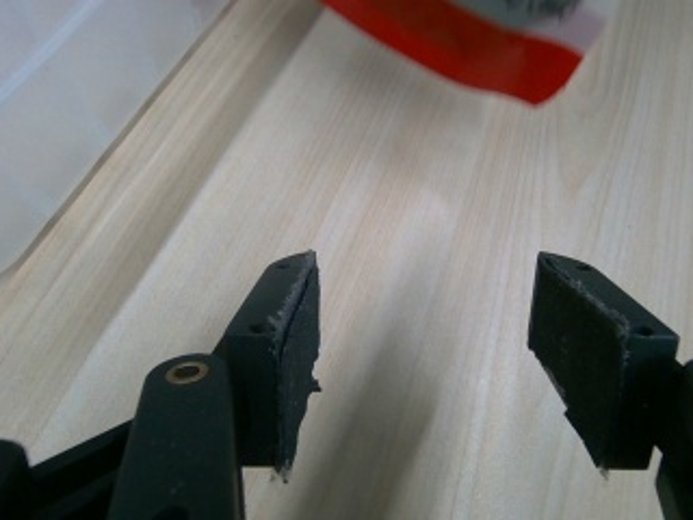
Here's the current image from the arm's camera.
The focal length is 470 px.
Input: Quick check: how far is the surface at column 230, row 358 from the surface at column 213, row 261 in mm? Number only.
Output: 75
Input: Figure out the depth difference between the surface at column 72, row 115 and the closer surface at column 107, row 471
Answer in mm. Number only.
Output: 53
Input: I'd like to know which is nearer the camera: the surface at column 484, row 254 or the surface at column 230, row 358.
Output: surface at column 230, row 358
